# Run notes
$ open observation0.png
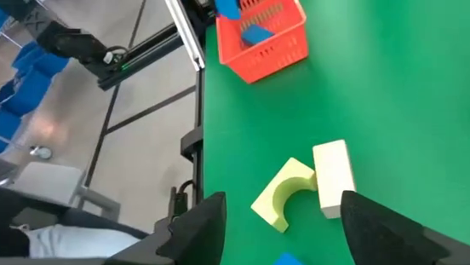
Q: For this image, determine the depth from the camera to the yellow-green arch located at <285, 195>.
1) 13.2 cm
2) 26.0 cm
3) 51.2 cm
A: 2) 26.0 cm
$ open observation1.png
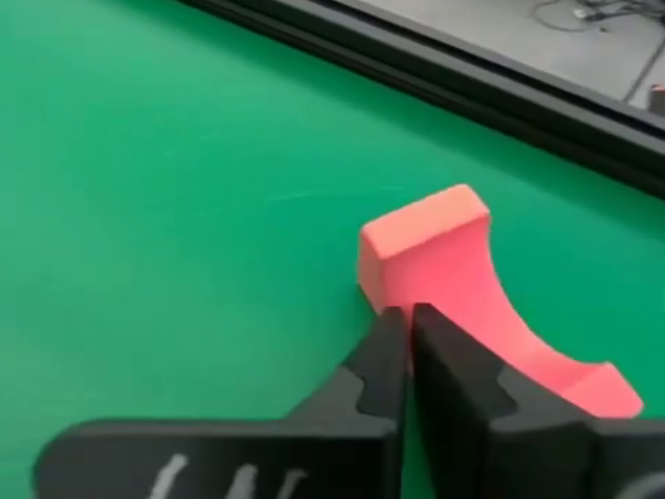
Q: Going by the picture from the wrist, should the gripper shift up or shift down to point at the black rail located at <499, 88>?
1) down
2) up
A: 2) up
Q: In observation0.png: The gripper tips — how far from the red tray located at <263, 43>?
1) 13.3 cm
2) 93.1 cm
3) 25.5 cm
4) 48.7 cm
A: 3) 25.5 cm
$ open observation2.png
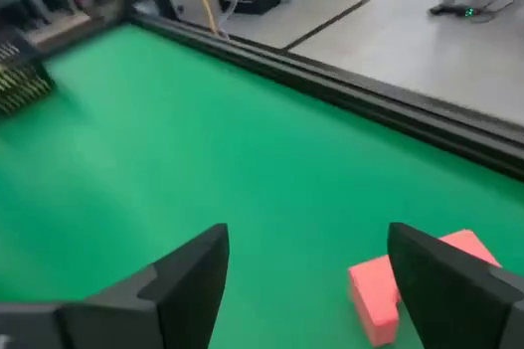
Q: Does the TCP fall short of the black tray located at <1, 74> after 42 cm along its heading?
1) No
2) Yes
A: 1) No
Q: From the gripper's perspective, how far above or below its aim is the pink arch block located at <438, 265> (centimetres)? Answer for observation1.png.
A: Up: 1.5 cm
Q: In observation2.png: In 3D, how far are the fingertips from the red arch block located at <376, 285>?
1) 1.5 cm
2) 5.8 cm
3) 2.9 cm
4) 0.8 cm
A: 2) 5.8 cm
